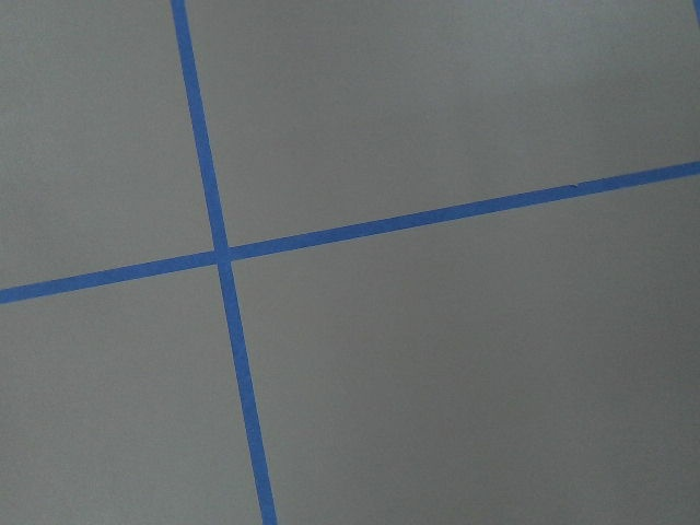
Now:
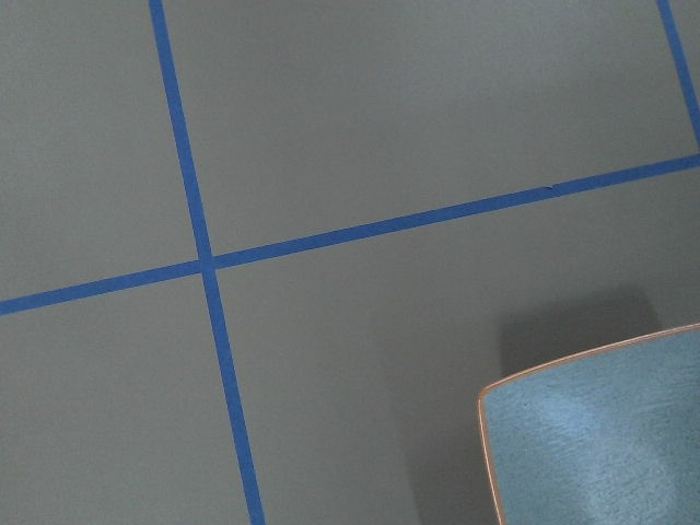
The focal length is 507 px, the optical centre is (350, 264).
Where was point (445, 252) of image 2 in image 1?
[467, 249]
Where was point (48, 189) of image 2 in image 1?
[61, 174]
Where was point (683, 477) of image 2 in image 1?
out of view
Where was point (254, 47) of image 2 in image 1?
[275, 33]
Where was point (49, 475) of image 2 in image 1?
[58, 466]
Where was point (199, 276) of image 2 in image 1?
[214, 267]
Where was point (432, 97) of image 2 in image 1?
[457, 90]
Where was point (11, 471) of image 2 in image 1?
[19, 462]
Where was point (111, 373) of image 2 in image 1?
[122, 364]
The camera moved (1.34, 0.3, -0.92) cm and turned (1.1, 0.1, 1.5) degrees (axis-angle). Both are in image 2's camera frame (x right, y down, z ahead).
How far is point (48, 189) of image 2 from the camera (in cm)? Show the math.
Match in image 1: (61, 174)
Lens distortion: small
With the camera's turn undone = (61, 174) rotated by (-1.1, -0.1, -1.5) degrees = (59, 192)
Disparity in x = 59 - 48 = 11 px
Pixels from centre = 59 - 350 = -291 px
Depth = (focal length * move right - pixels from centre * move ahead) / disparity = (507 * 1.34 - (-291) * (-0.92)) / 11 = (679.38 - 267.72) / 11 = 411.66 / 11 = 37.4 cm
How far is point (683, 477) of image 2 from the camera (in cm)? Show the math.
Match in image 1: out of view, so can't triangulate
Depth by eye: about 34.2 cm
